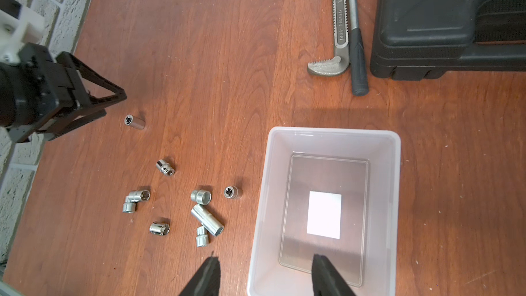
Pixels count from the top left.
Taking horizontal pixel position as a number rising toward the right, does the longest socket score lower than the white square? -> Yes.
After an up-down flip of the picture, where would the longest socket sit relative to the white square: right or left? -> Left.
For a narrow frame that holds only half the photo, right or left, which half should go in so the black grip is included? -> Right.
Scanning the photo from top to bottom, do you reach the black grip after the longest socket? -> No.
